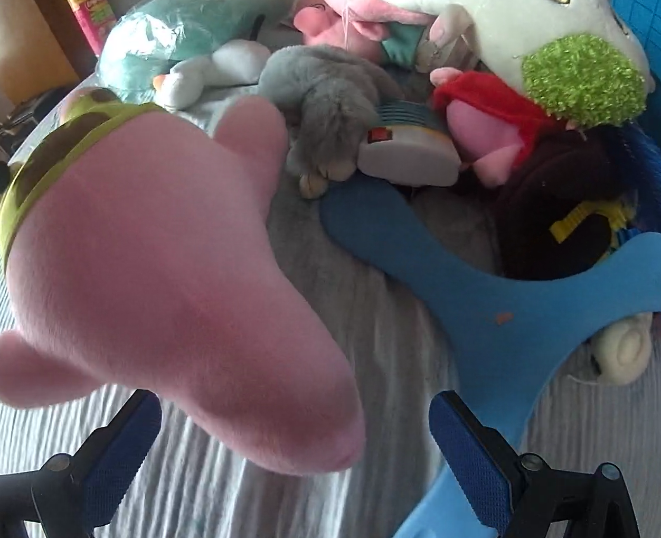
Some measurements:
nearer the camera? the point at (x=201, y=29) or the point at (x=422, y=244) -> The point at (x=422, y=244)
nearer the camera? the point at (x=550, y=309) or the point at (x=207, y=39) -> The point at (x=550, y=309)
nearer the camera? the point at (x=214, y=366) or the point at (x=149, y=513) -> The point at (x=214, y=366)
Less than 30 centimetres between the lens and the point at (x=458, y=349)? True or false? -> True
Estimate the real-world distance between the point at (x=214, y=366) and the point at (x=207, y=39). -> 31.8 centimetres
